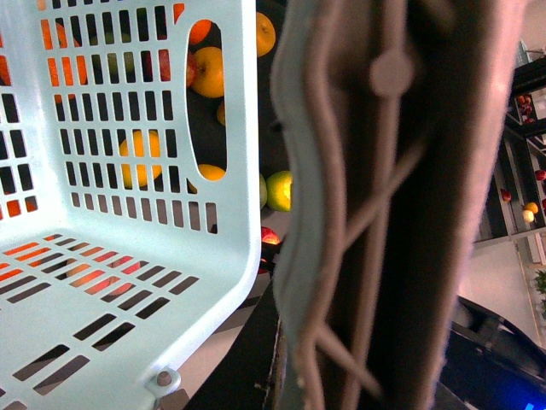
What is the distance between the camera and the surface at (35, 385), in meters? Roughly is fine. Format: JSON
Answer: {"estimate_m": 0.16}
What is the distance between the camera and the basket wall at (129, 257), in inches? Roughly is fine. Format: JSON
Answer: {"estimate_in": 11}
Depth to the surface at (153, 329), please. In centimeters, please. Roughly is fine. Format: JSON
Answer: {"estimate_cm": 19}
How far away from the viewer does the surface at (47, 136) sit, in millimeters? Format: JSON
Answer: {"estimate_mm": 294}
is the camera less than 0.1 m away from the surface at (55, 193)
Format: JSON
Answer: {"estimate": false}
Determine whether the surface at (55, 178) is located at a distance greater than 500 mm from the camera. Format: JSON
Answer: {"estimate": false}
